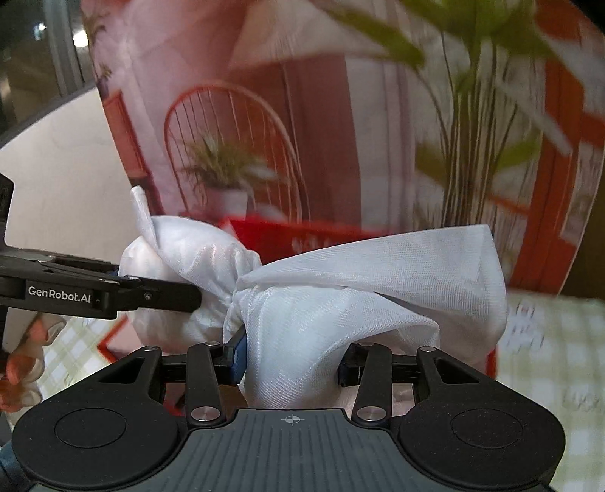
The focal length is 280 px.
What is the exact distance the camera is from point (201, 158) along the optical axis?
25.04 inches

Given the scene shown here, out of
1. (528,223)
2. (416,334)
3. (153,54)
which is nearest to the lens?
(416,334)

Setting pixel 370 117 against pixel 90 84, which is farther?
pixel 90 84

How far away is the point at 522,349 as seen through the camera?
0.255 metres

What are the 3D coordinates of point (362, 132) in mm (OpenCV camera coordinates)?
(113, -204, 395)

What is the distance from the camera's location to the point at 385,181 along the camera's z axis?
427mm

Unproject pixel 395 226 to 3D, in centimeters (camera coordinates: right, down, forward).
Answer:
(18.6, -6.7, 47.0)

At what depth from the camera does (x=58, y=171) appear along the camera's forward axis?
823 mm

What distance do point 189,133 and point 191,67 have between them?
6.69 inches

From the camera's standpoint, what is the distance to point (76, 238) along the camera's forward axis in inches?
38.63

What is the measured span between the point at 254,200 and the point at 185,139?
24.5 cm

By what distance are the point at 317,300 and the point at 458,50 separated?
0.369 metres

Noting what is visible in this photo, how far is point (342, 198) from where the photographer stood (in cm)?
49.7

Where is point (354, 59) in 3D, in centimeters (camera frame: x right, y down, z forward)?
(9.4, -29.4, 32.1)

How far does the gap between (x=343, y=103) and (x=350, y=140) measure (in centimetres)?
6.3

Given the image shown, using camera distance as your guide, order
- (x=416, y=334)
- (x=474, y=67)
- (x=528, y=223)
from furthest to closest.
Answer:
1. (x=528, y=223)
2. (x=474, y=67)
3. (x=416, y=334)

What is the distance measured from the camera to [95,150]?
891 mm

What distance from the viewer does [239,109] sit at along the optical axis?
1.594ft

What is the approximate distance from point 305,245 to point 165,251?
19.9 centimetres

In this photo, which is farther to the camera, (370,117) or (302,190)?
(302,190)

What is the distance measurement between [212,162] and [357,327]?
2.026ft

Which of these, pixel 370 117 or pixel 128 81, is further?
pixel 128 81

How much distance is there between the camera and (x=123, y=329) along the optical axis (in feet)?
0.797
